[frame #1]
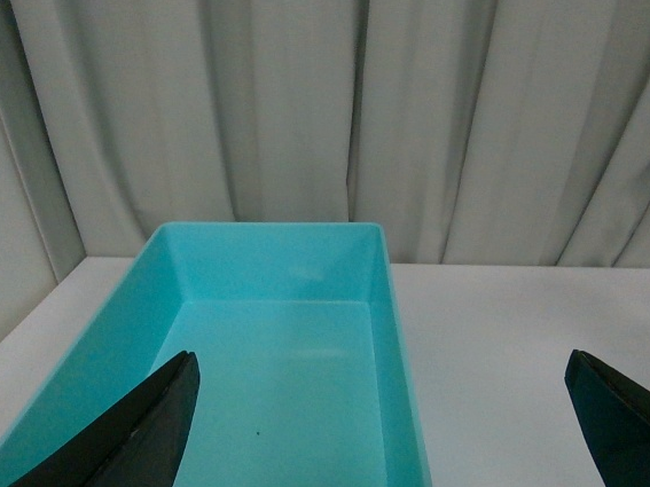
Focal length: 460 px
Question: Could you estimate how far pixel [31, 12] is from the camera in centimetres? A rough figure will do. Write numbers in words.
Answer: forty-five centimetres

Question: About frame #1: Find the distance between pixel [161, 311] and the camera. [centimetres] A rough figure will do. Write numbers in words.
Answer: forty-seven centimetres

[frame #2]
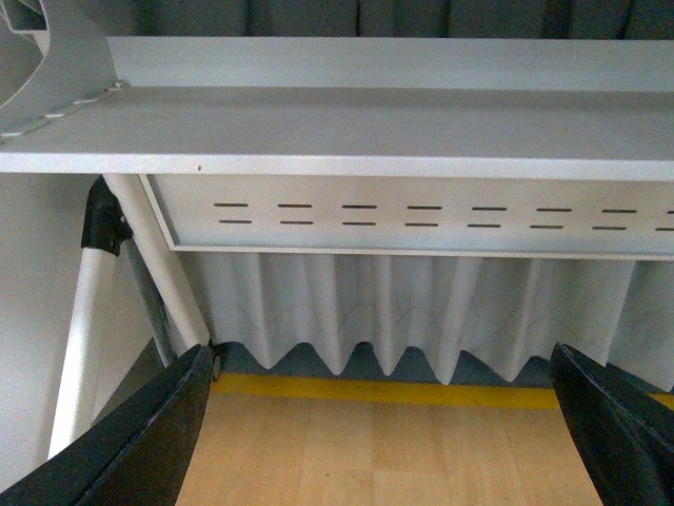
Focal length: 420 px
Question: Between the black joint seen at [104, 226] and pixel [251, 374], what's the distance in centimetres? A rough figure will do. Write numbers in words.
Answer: forty-five centimetres

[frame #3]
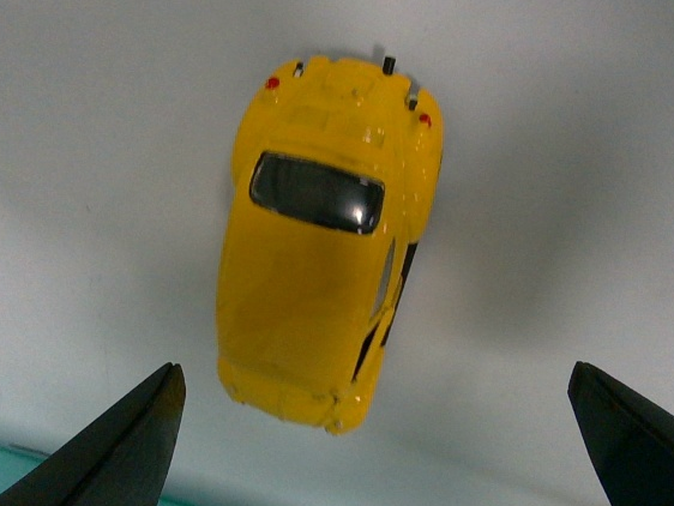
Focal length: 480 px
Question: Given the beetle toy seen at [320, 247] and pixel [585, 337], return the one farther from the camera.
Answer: pixel [585, 337]

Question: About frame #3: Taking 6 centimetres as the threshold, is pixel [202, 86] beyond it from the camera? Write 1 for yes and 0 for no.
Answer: 1

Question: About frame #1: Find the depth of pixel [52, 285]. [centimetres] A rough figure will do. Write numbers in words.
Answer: fifty-seven centimetres

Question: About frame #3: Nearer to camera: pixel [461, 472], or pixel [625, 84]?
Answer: pixel [625, 84]

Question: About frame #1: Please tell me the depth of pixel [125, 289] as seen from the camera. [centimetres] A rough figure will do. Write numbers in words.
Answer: forty centimetres

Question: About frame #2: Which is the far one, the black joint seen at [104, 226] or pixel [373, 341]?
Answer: pixel [373, 341]

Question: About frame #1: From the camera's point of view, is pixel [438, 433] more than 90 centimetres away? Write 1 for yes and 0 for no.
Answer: 0

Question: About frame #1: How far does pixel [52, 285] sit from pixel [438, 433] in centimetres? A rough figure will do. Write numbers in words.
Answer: forty-eight centimetres

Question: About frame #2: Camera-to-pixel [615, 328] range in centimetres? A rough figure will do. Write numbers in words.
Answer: sixty-nine centimetres

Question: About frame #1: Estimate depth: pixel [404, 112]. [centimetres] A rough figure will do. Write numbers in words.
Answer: fifty centimetres

